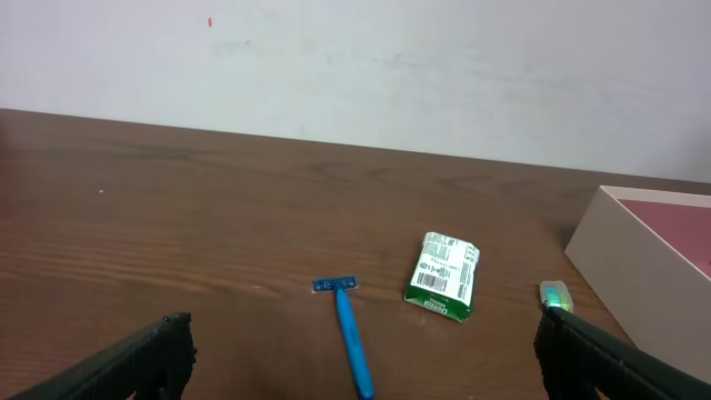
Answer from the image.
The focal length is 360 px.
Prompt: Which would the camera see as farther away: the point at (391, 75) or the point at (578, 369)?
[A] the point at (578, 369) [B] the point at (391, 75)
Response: [B] the point at (391, 75)

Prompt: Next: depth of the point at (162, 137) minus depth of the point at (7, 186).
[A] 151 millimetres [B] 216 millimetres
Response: [A] 151 millimetres

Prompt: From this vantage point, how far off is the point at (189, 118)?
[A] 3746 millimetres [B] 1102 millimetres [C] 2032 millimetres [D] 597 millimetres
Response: [D] 597 millimetres

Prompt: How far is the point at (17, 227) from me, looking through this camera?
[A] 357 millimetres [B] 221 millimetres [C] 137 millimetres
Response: [A] 357 millimetres

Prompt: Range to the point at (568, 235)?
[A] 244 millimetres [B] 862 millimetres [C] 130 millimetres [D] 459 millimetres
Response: [D] 459 millimetres

